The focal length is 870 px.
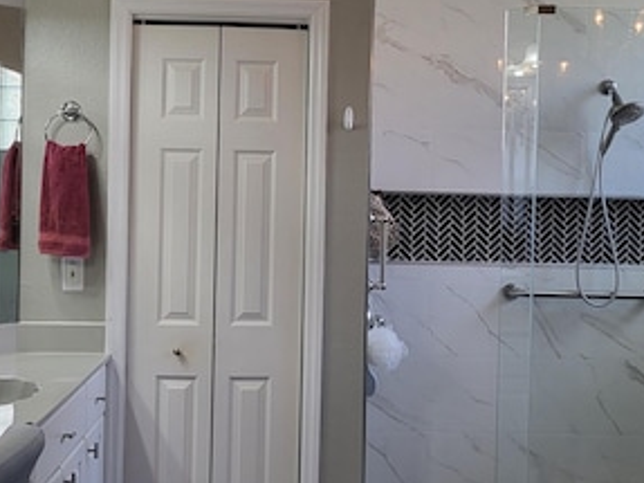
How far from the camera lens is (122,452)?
3078 millimetres

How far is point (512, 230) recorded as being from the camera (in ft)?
11.5

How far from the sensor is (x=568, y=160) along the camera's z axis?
3181mm

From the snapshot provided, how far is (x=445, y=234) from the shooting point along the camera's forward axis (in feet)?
11.5

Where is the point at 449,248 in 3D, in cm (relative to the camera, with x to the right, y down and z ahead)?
(52, 3, 349)

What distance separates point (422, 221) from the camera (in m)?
3.50

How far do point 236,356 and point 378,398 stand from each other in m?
0.73

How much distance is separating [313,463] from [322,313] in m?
0.52

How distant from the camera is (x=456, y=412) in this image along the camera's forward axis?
11.6 feet

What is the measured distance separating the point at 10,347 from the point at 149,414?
1.73ft

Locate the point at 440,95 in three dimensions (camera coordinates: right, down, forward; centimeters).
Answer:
(48, -59, 346)

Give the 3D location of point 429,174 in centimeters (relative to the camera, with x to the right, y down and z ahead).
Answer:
(44, -27, 347)

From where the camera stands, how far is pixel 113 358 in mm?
3047

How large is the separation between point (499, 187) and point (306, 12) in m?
1.07

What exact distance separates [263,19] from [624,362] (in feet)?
5.92

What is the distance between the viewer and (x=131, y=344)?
309 centimetres

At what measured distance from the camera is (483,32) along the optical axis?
3.46m

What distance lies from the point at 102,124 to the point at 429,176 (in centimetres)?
128
